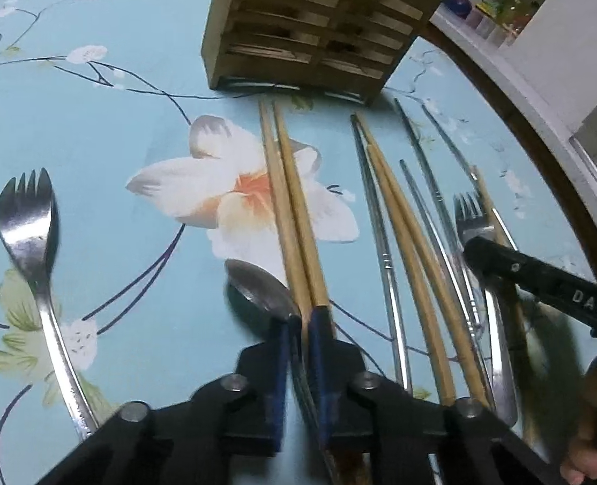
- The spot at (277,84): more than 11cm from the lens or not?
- Yes.
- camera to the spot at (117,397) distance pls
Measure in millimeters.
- 86mm.
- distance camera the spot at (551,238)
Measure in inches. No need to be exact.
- 11in.
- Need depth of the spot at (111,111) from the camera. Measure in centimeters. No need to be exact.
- 14cm.
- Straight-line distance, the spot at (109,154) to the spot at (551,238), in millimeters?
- 377mm.
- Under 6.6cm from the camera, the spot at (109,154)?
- No.
